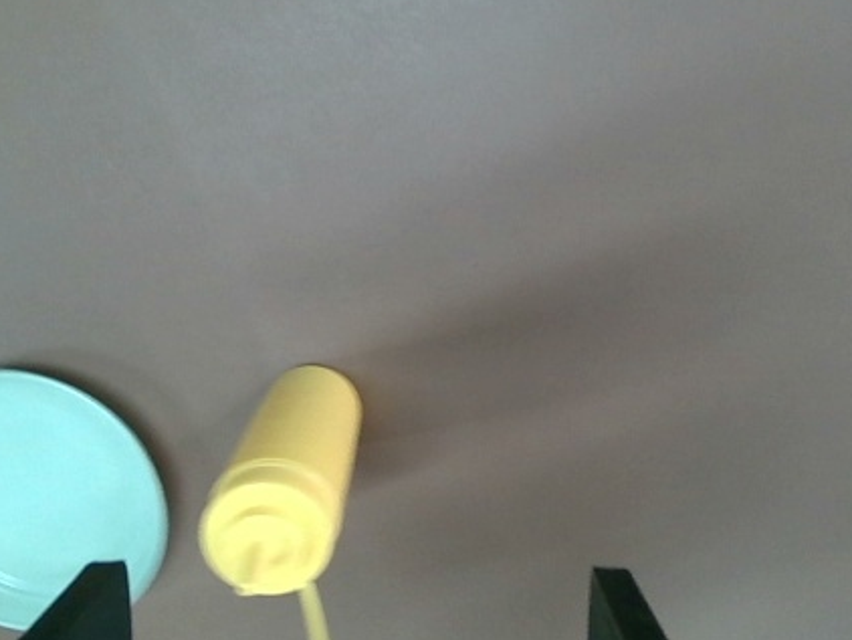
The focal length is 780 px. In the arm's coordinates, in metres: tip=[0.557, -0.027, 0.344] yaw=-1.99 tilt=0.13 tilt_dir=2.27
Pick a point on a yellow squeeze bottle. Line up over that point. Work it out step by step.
Yellow squeeze bottle: at (273, 517)
Spot straight below the gripper: (426, 267)
Error right in the picture ≈ -0.066 m
Error up in the picture ≈ -0.086 m
Picture right, in the arm's axes = (cos(yaw), sin(yaw)) = (cos(-1.99), sin(-1.99)) = (-0.407, -0.913)
Picture up, in the arm's axes = (-sin(yaw), cos(yaw)) = (0.913, -0.407)
Move = error right × picture right + error up × picture up = -0.066 × (-0.407, -0.913) + (-0.086) × (0.913, -0.407) = (-0.052, 0.095) m
Goal = tip + move = (0.557, -0.027) + (-0.052, 0.095) = (0.505, 0.068) m
Length of the move = √((-0.052)² + 0.095²) = 0.108 m
Lined up to begin with (within 0.02 m)? 0.108 ≥ 0.02, so no
